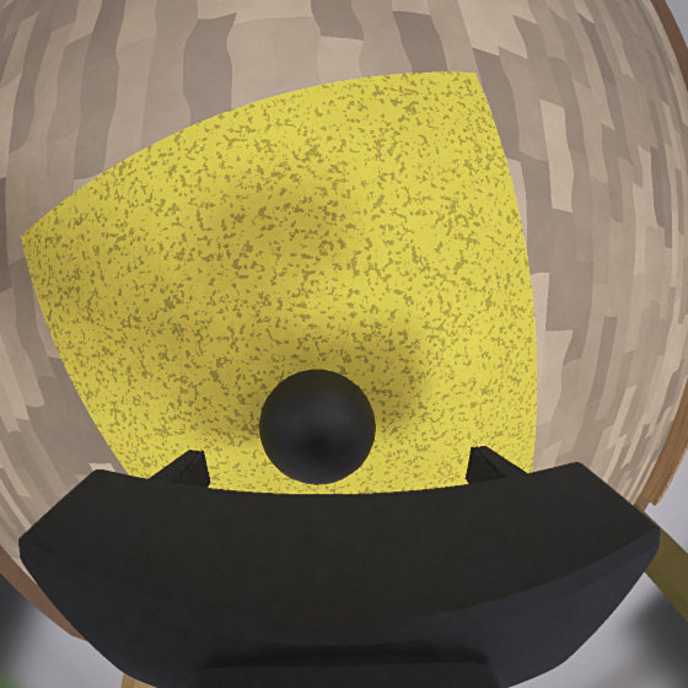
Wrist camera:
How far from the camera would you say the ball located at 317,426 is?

12.1 centimetres

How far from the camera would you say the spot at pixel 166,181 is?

12.7 centimetres

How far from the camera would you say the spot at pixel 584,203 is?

16.4 centimetres

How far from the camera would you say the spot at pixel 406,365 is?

17.7 centimetres

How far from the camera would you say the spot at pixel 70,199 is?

11.6 centimetres

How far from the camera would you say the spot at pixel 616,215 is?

17.1 centimetres

